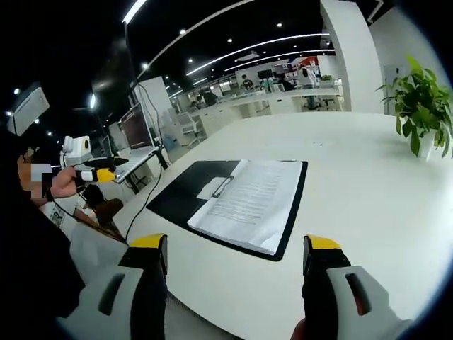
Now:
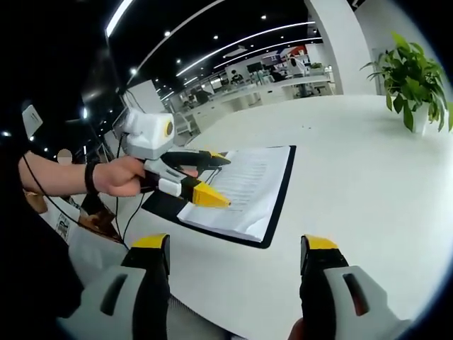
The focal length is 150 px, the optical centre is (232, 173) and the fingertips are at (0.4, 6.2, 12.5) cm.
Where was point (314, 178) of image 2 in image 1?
[325, 196]
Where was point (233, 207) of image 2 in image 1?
[247, 220]
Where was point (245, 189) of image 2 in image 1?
[259, 202]
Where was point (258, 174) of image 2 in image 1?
[271, 188]
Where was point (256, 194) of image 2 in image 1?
[270, 208]
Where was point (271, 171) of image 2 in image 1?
[284, 185]
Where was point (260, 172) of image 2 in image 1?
[273, 186]
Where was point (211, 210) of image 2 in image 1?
[224, 220]
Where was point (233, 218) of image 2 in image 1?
[246, 230]
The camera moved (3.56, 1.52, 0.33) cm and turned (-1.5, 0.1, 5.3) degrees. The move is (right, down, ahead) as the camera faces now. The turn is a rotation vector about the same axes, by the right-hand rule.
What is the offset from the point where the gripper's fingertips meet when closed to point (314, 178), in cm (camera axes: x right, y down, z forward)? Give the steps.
Same point in image 1: (325, 196)
Lens distortion: too large to triangulate
Depth by eye ≈ 28.6 cm
Right of the camera ≈ 17.6 cm
Down from the camera ≈ 1.0 cm
From the fingertips = (right, down, depth) − fingertips = (17.6, 1.0, 28.6) − (0.4, 6.2, 12.5) = (17.2, -5.2, 16.1) cm
Would the fingertips close on that exact spot? no
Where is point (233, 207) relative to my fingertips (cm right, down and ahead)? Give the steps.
Same point in image 1: (247, 220)
Lens distortion: small
Without the rotation = (247, 220) rotated by (1.5, -0.1, -5.3) degrees = (251, 214)
Disparity in x = 251 − 233 = 18 px
Pixels from centre = 251 − 232 = 19 px
Depth = (focal length × move right − pixels from centre × move ahead) ÷ disparity = (150 × 3.56 − 19 × 0.33) ÷ 18 = (534 − 6.27) ÷ 18 = 527.73 ÷ 18 = 29.3 cm
Right of the camera ≈ 0.3 cm
Down from the camera ≈ 6.9 cm
From the fingertips = (right, down, depth) − fingertips = (0.3, 6.9, 29.3) − (0.4, 6.2, 12.5) = (-0.1, 0.7, 16.8) cm
Would the fingertips close on that exact spot? no
